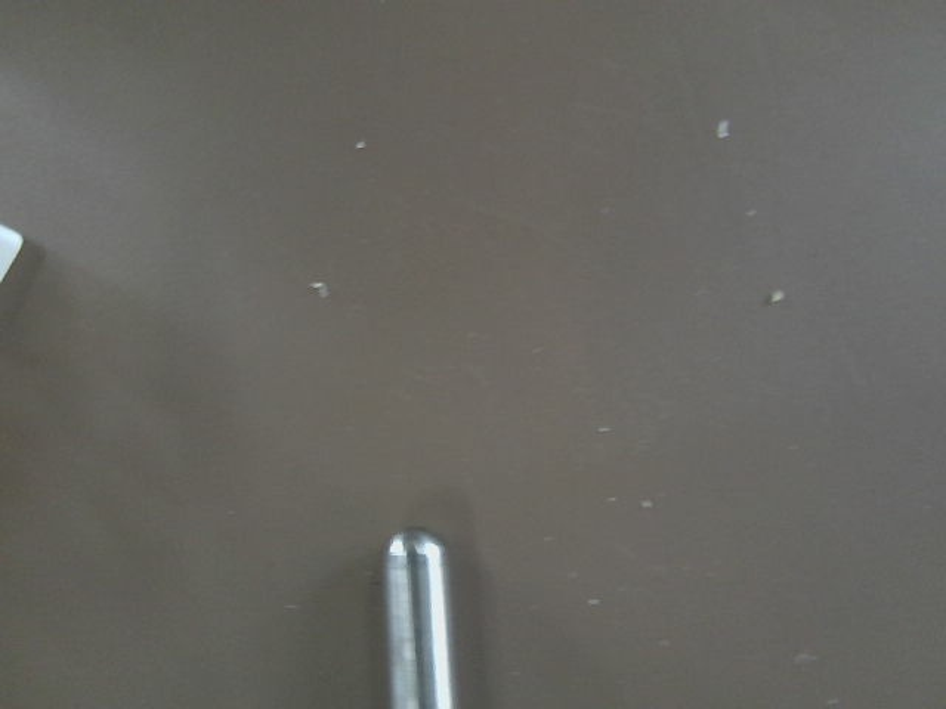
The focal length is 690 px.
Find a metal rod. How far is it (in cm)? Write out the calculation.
Location: (416, 564)
Edges: (387, 621), (448, 617)
Span in pixels = √((448 - 387)² + (621 - 617)²) = 61 px
True span ≈ 2.3 cm
Distance from the camera = focal length · true span / span in pixels = 690 · 2.3 / 61 = 26.0 cm
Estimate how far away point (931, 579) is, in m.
0.248
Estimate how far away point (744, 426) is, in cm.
26.1
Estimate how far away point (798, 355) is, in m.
0.263
